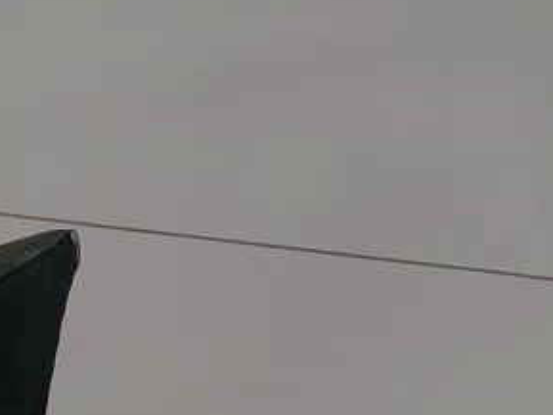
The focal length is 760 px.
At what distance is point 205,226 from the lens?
0.259m

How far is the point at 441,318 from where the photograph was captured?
243 mm

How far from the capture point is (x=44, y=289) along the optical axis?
0.089m

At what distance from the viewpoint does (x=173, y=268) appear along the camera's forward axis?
0.244 metres

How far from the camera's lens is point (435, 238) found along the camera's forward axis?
26.8 centimetres

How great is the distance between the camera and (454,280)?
256 millimetres

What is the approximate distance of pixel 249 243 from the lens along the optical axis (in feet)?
0.841

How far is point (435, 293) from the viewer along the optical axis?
251 mm
